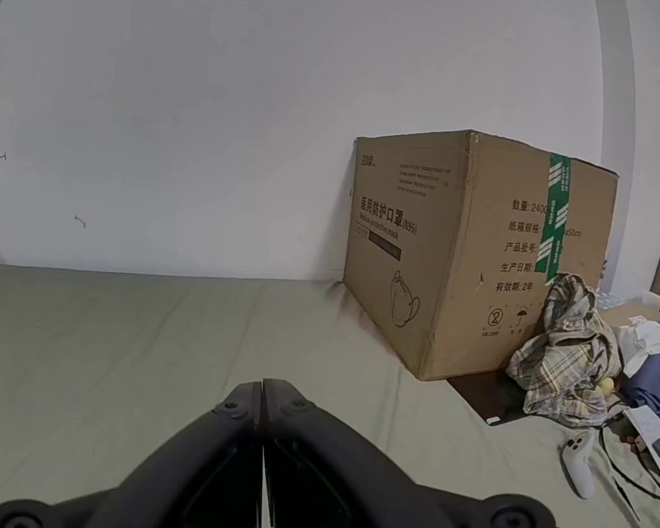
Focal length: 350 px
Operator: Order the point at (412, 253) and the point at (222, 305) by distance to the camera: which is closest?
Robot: The point at (412, 253).
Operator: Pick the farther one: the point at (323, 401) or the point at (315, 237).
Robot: The point at (315, 237).
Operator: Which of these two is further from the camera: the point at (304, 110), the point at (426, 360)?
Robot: The point at (304, 110).
